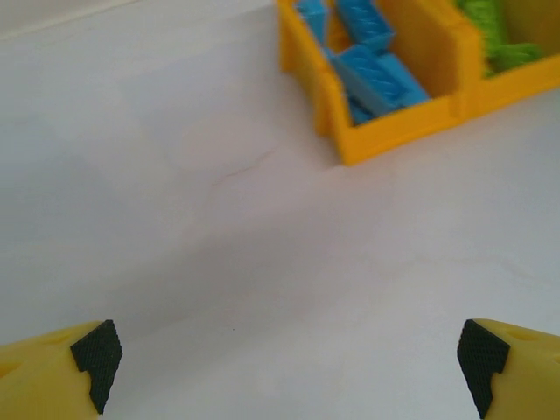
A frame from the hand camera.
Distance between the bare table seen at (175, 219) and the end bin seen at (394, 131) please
19.7 centimeters
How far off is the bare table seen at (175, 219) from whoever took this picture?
29.4 centimeters
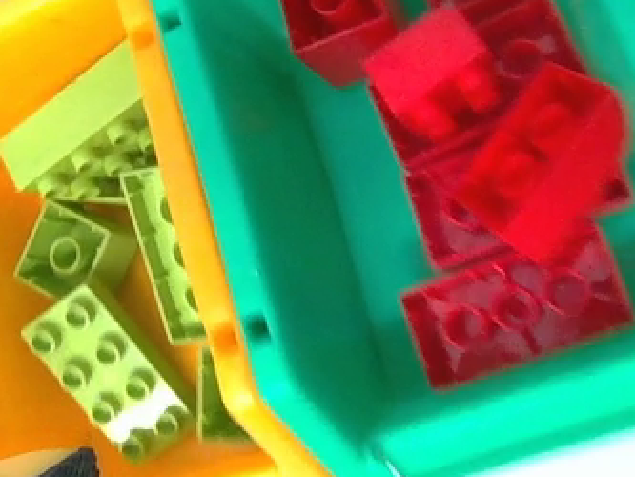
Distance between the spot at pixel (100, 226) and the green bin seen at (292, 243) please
9.2 centimeters
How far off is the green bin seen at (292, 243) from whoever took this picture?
21.6 centimeters
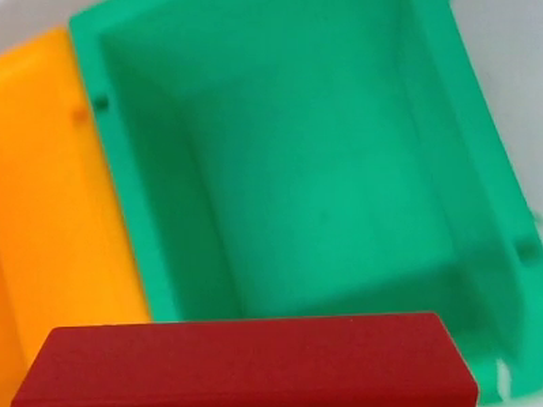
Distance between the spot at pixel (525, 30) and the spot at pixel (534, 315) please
13.6 centimeters
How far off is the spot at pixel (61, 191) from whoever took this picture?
27.0 centimeters
